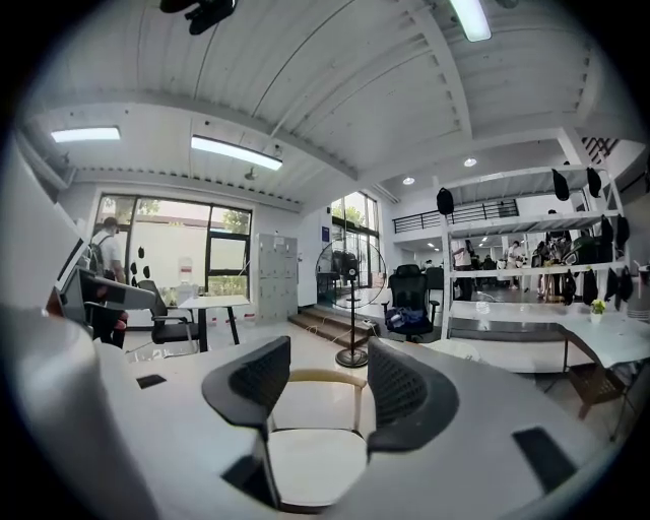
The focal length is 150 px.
the point at (274, 313) distance to camera = 3.23 meters
Distance (the point at (268, 308), the point at (254, 273)) = 0.82 meters
the point at (287, 214) → the point at (274, 313) length = 2.58 meters
estimated depth of the point at (225, 218) = 3.25 meters
range the point at (225, 218) to the point at (194, 286) = 2.21 meters
farthest of the point at (194, 286) and the point at (287, 214) = the point at (287, 214)
